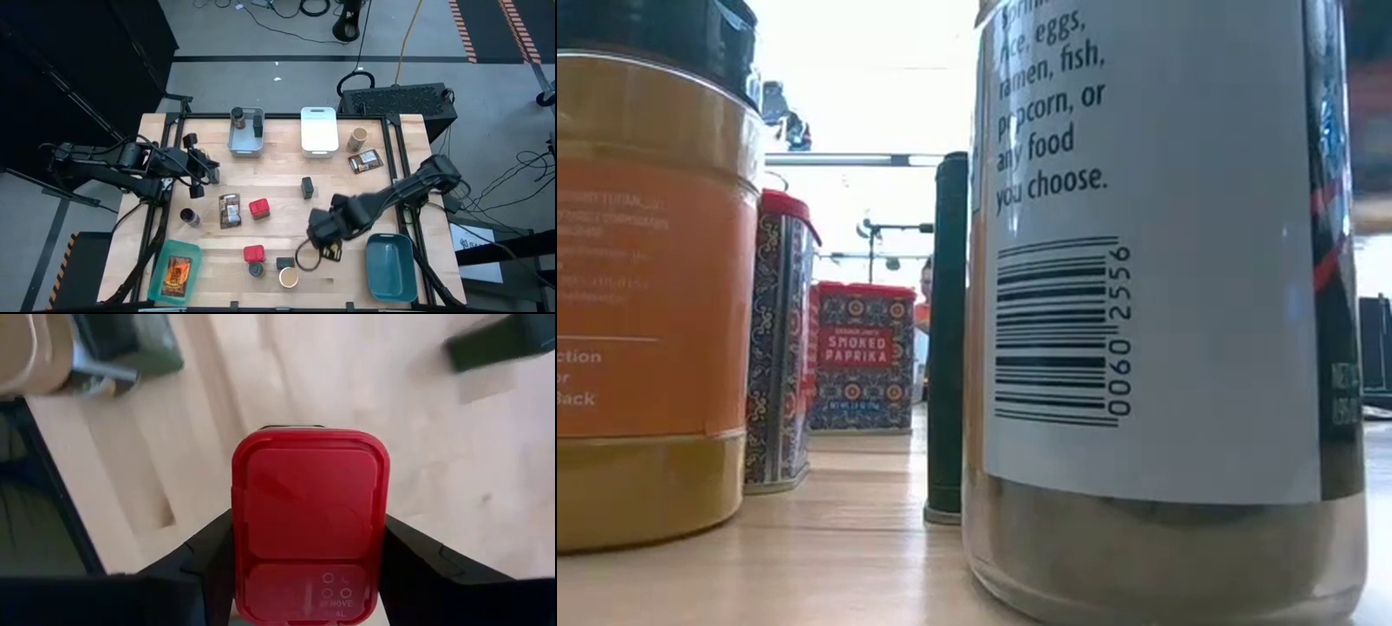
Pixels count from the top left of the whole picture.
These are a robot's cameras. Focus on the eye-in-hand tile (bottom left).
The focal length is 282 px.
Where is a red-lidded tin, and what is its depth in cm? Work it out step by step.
Location: (308, 518)
Endpoints: (233, 525), (384, 525)
Size in the image = 384 - 233 = 151 px
True size ≈ 4.6 cm
Depth = focal length · true size / size in the image = 282 · 4.6 / 151 = 8.6 cm
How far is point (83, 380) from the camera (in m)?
0.176
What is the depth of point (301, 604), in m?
0.088
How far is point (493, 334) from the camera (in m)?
0.182
